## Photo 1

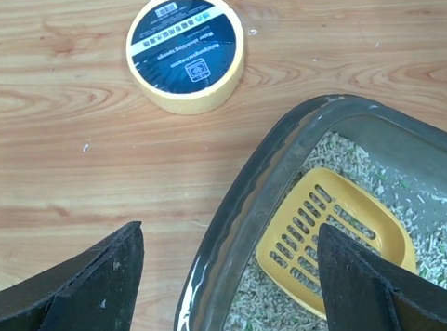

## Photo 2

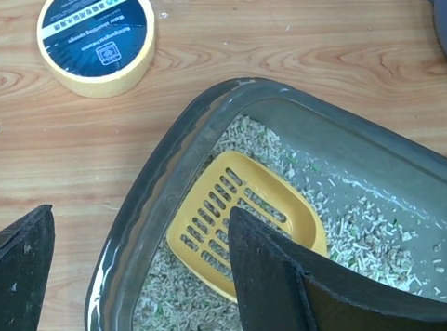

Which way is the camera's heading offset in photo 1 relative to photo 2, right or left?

left

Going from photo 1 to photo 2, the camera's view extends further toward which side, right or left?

right

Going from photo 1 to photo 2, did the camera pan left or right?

right

